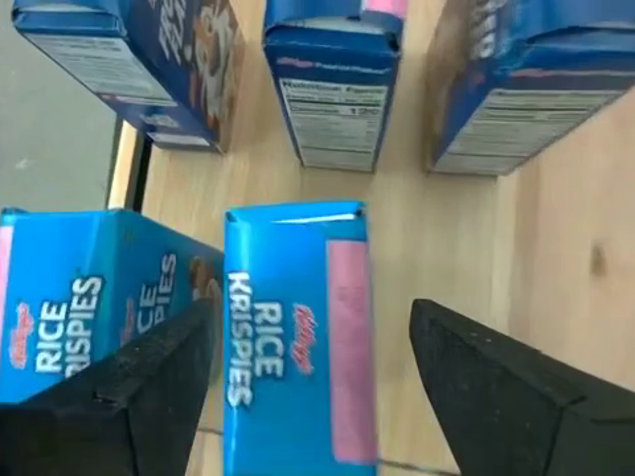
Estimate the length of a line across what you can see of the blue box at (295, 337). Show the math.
Real size ≈ 3.7 cm
Opposite edges: (224, 337), (371, 337)
Size in the image = 371 - 224 = 147 px
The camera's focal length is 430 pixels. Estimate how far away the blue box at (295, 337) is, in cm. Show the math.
Depth = focal length * real size / size in the image = 430 * 3.7 / 147 = 10.8 cm
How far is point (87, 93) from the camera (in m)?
1.254
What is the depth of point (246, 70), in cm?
25.2
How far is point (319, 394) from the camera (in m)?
0.105
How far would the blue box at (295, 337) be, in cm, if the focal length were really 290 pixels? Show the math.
Depth = focal length * real size / size in the image = 290 * 3.7 / 147 = 7.3 cm
